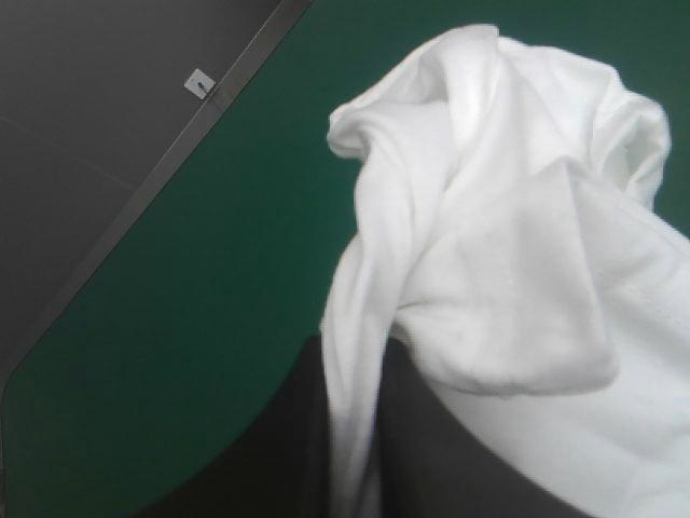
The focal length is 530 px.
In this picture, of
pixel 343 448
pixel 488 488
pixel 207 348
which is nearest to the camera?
pixel 488 488

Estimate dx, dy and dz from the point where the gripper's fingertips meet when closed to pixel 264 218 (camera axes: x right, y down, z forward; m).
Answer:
(-0.067, -0.045, 0.321)

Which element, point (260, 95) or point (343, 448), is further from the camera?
point (260, 95)

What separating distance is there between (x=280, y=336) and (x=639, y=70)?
0.28 m

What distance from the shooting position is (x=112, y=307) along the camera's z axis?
20.83 inches

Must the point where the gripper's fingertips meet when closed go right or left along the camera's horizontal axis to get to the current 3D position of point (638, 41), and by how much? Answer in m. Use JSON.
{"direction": "right", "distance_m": 0.165}

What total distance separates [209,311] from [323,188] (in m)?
0.14

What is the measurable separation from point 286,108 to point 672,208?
0.34 metres

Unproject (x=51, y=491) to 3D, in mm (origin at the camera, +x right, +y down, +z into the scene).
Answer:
(-251, 221, 460)

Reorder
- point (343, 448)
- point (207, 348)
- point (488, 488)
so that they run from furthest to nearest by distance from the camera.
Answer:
point (207, 348), point (343, 448), point (488, 488)

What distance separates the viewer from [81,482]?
44.1 cm

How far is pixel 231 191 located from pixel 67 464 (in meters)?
0.27

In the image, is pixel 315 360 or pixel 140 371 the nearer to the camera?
pixel 315 360

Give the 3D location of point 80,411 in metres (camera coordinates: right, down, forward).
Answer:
(-0.238, 0.160, 0.485)

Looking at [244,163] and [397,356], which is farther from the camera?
[244,163]

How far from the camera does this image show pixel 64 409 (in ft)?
1.65

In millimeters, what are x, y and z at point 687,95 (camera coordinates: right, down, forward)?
(175, -70, 273)

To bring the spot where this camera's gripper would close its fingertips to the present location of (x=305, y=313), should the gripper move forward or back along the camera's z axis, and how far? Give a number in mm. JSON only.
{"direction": "forward", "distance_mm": 250}

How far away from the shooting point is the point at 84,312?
21.98 inches

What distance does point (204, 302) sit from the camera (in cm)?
44.7

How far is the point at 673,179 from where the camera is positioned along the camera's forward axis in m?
0.26

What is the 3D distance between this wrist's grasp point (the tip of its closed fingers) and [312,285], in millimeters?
259

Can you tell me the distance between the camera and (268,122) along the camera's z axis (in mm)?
503

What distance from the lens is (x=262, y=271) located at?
419 millimetres

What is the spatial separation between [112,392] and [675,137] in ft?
1.50

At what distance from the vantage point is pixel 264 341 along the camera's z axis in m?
0.39
